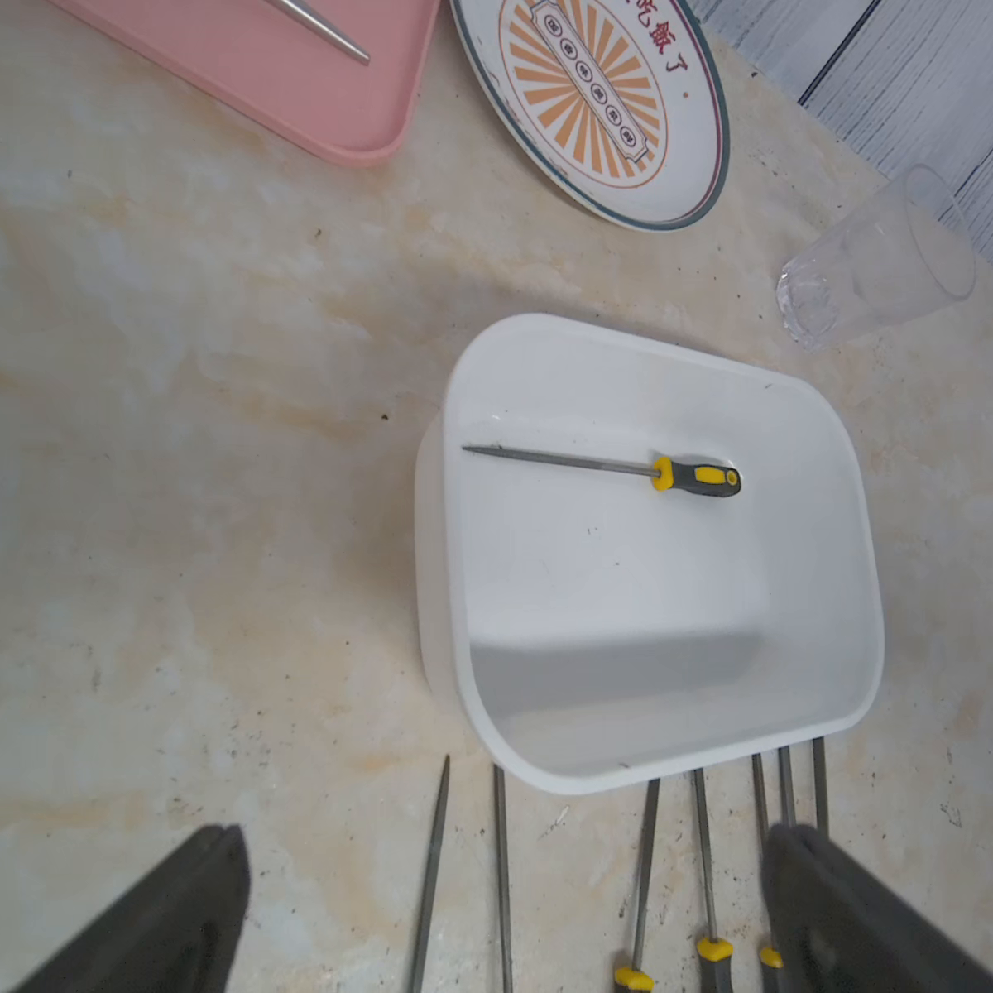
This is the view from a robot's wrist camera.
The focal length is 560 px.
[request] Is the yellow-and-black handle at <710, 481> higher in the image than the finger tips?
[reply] Yes.
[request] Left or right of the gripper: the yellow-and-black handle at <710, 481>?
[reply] My answer: right.
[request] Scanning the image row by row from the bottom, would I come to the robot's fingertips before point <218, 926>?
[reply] No.
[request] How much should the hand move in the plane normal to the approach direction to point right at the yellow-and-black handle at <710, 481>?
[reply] It's 12.9 centimetres right and 3.7 centimetres down.
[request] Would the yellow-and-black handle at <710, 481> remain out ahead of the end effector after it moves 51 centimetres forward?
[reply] No
